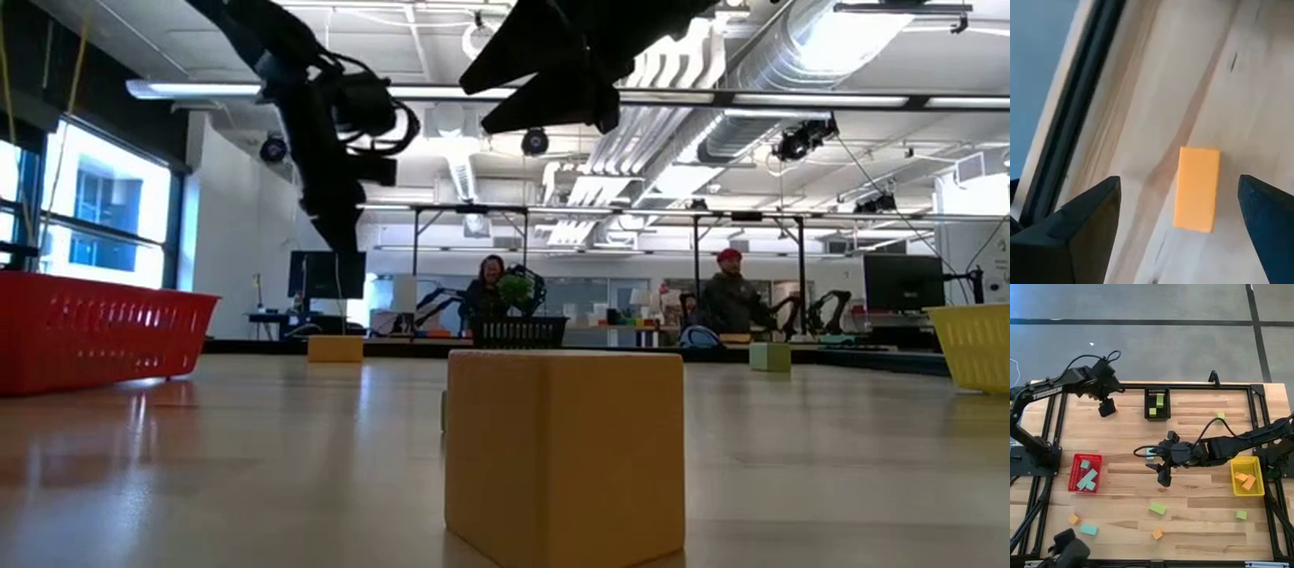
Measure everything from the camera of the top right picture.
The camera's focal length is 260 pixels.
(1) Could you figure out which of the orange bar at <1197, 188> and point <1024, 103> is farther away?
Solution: point <1024, 103>
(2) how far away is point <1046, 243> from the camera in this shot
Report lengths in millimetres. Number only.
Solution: 56
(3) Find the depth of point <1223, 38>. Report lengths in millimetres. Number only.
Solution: 207
